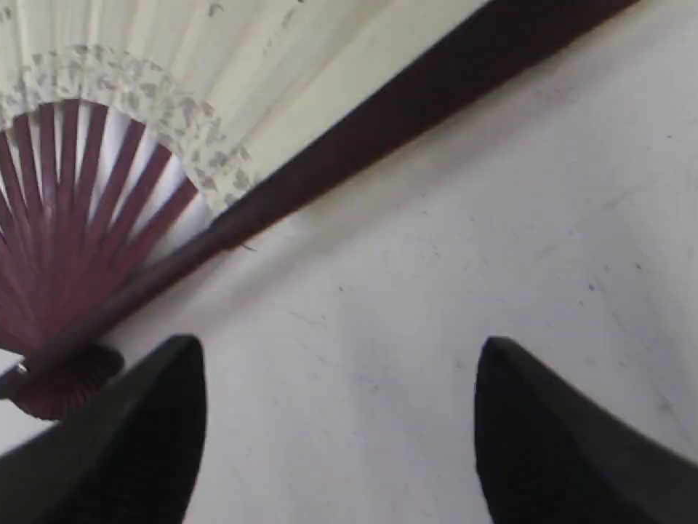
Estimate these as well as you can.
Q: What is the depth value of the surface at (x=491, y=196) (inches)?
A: 7.6in
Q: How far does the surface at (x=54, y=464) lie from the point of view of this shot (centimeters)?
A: 7.4cm
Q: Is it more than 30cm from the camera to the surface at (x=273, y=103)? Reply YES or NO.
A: NO
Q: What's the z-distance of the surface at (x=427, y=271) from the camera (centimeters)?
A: 20.5cm
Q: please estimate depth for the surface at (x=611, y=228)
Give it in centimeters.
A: 17.7cm
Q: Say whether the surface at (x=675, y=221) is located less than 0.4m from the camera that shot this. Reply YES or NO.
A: YES
